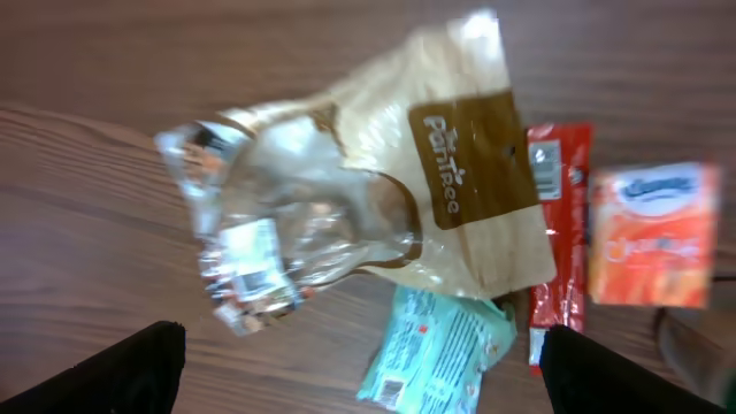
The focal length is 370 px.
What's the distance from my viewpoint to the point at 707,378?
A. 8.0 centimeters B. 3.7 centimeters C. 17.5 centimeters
C
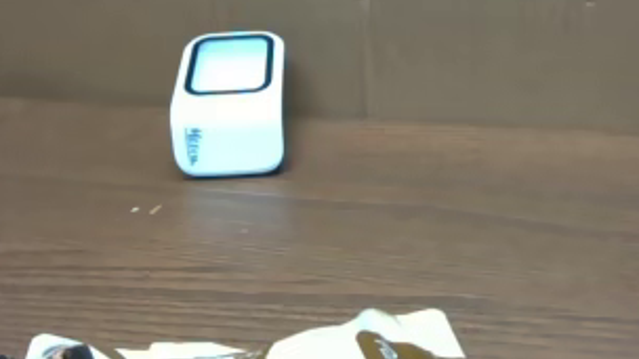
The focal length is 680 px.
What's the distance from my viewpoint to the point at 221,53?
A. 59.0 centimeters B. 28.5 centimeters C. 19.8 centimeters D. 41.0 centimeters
A
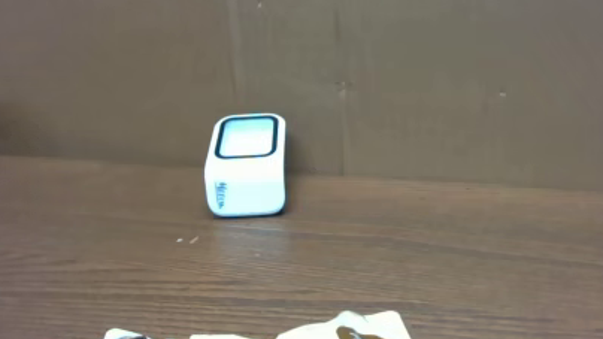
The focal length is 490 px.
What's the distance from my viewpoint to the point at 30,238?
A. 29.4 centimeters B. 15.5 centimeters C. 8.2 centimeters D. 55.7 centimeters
D
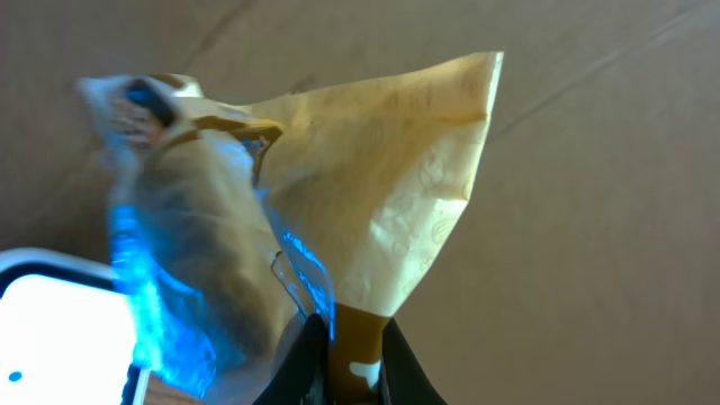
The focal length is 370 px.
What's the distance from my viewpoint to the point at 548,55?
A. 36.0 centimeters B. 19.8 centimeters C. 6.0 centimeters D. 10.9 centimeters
B
